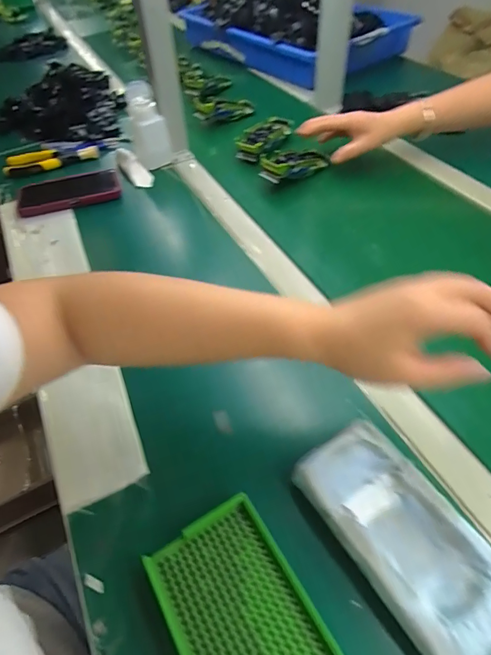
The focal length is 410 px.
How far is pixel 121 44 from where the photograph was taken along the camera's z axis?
3.678 feet

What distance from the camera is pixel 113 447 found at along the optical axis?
1.274 feet

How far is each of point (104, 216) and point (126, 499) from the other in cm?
46.9

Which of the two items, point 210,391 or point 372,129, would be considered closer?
point 210,391

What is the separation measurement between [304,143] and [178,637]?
0.716 meters

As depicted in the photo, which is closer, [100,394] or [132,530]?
[132,530]

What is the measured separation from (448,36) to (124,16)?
1125 mm

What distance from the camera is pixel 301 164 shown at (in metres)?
0.644

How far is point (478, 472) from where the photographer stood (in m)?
0.364

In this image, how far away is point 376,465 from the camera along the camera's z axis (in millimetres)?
350

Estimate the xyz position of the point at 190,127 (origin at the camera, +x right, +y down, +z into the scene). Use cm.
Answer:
(-12.2, -44.1, 88.3)

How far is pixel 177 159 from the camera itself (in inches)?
28.63

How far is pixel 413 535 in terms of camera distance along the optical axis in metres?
0.324

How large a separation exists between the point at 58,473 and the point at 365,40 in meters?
0.986

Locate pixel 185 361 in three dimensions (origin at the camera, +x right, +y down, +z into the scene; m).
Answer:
(-0.051, 0.028, 0.344)

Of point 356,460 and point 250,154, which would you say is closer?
point 356,460

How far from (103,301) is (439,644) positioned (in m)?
0.325

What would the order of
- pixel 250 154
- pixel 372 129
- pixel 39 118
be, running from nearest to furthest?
1. pixel 372 129
2. pixel 250 154
3. pixel 39 118

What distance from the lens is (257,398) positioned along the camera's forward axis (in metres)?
0.447

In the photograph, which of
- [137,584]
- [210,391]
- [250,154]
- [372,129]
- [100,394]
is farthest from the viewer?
[250,154]

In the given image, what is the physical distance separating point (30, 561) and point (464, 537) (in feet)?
1.576

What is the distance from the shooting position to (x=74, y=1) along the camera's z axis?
1540 millimetres

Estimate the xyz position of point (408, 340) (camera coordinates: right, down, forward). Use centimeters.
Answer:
(10.9, 0.8, 28.2)
